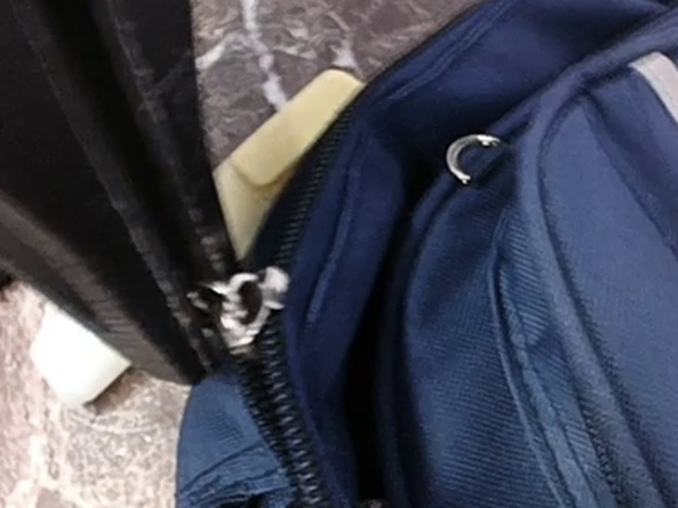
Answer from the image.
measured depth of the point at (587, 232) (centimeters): 10.0
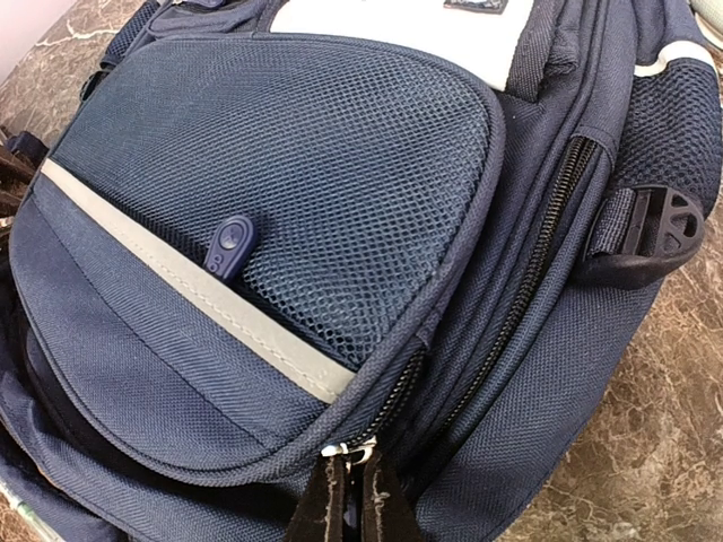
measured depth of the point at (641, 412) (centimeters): 13.3
